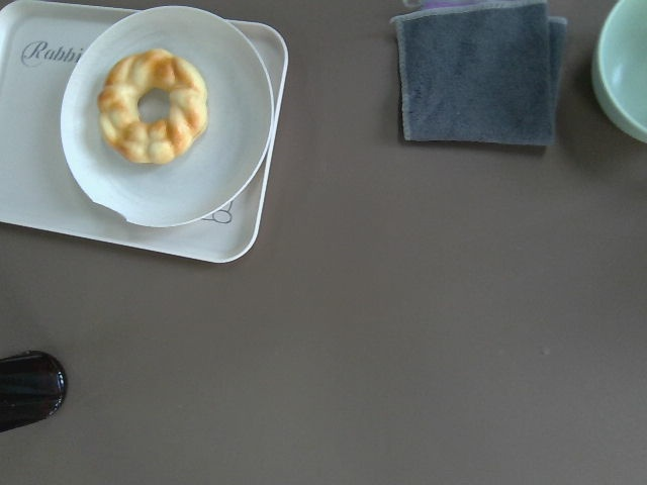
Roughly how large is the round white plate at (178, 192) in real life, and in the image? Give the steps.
Real size ≈ 19.7 cm
Edges: (114, 209), (223, 19)
Size in pixels = √((223 − 114)² + (209 − 19)²) = 219 px
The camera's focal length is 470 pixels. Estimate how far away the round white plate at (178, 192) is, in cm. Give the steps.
Depth = focal length × real size / size in pixels = 470 × 19.7 / 219 = 42.3 cm
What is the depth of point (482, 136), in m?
0.396
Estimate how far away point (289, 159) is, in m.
0.424
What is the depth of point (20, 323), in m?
0.451
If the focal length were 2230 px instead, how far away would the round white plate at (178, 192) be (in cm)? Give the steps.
Depth = focal length × real size / size in pixels = 2230 × 19.7 / 219 = 200.6 cm
